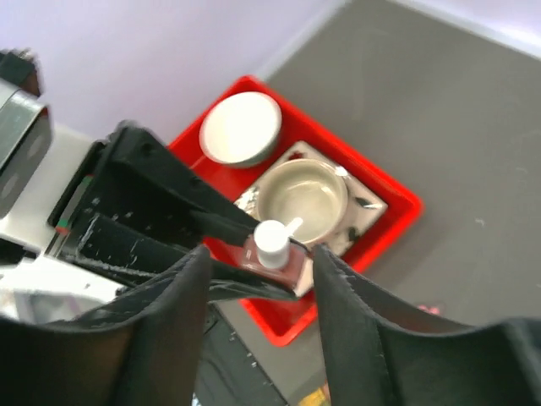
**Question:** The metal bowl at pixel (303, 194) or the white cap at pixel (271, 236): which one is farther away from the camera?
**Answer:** the metal bowl

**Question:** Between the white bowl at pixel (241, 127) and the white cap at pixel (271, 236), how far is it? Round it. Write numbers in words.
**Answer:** forty-nine centimetres

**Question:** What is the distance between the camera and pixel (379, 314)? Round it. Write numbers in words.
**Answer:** eight centimetres

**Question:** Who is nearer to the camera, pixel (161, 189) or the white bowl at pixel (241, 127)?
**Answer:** pixel (161, 189)

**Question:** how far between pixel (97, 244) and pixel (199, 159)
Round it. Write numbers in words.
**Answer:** fifty-eight centimetres

